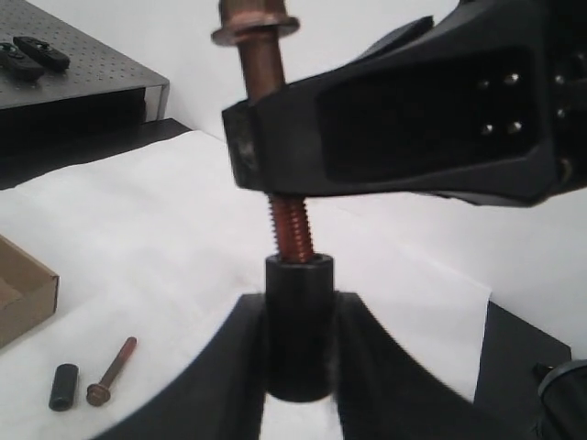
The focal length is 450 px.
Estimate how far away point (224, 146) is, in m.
0.80
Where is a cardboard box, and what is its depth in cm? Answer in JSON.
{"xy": [29, 286], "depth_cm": 41.7}
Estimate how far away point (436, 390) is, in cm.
7.3
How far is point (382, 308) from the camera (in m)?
0.58
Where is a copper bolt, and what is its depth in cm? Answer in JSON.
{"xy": [98, 391], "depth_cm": 36.1}
